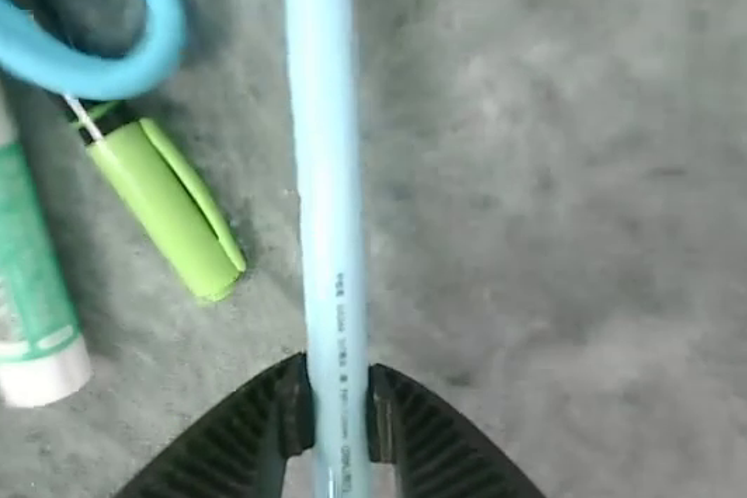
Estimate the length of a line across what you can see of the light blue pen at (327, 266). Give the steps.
Real size: about 1.1 cm
Edge pixels: (304, 268), (363, 265)
Size in pixels = sqrt((363 - 304)^2 + (268 - 265)^2) = 59 px
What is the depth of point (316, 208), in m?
0.117
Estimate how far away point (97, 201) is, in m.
0.148
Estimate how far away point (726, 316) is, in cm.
15.9
